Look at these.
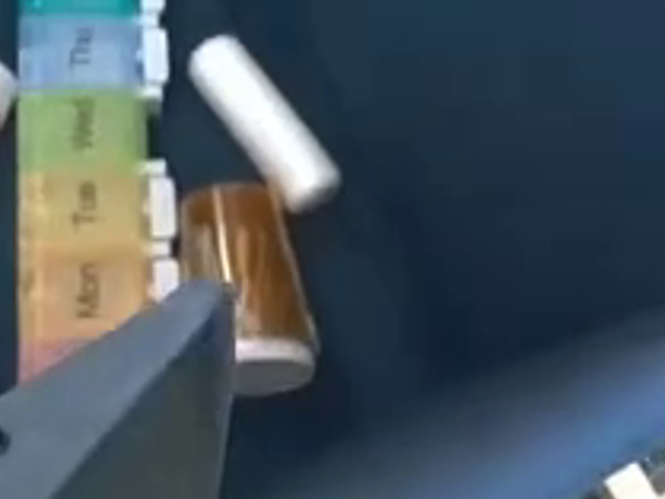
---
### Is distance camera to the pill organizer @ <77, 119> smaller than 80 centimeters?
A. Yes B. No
A

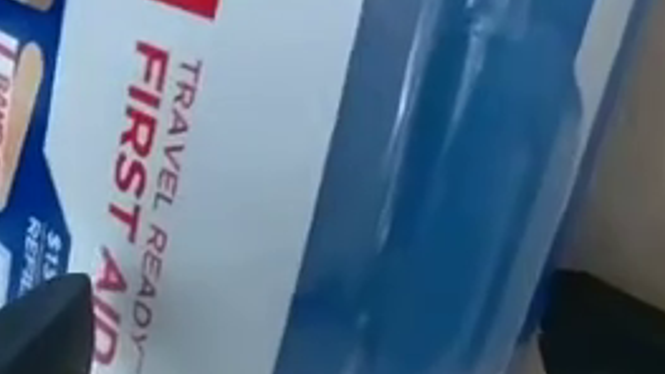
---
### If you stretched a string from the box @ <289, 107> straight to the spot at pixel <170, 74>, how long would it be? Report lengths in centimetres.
2.1 centimeters

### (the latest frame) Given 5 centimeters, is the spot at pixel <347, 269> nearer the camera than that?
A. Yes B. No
B

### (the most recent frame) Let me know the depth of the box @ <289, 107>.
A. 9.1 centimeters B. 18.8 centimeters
A

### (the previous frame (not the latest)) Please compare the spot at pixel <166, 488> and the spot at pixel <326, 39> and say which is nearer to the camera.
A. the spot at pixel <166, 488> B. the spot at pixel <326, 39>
A

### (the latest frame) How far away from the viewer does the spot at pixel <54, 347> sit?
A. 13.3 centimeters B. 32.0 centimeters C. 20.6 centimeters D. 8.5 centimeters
D

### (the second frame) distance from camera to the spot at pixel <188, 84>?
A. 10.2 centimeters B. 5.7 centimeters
A

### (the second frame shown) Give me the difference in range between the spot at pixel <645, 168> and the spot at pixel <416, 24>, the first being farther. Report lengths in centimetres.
2.2 centimeters

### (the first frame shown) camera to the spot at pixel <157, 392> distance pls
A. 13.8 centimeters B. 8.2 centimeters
B

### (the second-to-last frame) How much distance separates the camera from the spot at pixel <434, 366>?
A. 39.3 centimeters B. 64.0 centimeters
A

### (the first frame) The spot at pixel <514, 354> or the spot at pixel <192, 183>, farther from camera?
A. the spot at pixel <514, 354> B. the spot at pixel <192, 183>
B

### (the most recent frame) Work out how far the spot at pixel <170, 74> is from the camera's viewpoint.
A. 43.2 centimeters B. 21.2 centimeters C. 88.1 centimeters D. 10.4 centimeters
D

